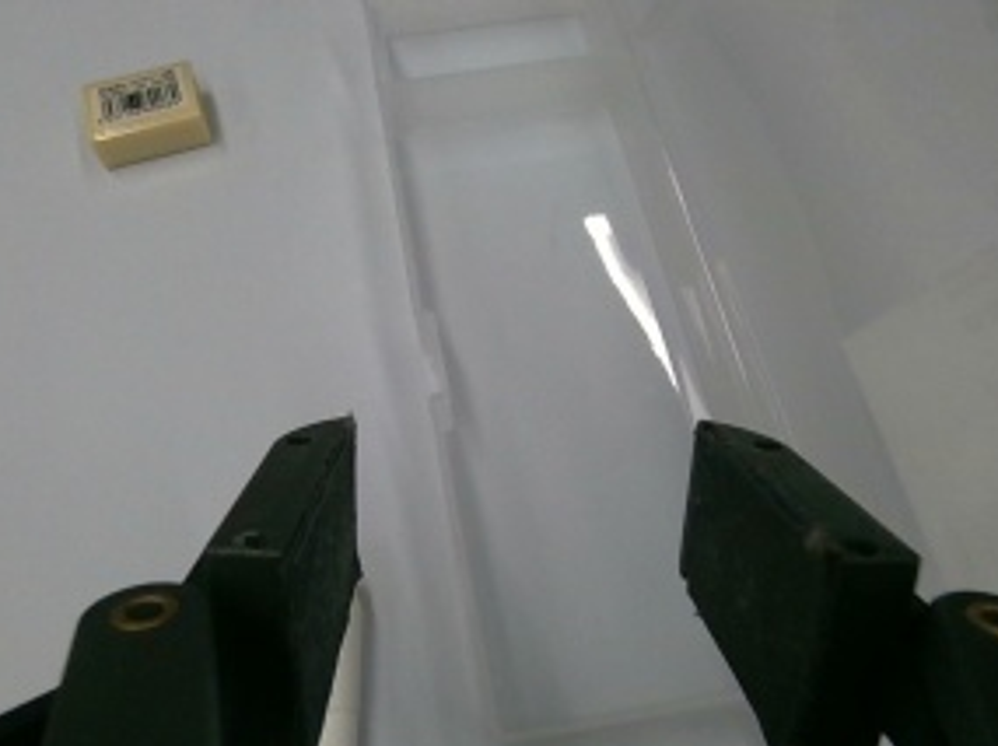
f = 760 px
6.1 cm of clearance, enough for the eraser? (yes/no)

Yes.

So how far away from us is the eraser in this picture? Answer in a sentence.

The eraser lies at roughly 21.5 cm from the camera.

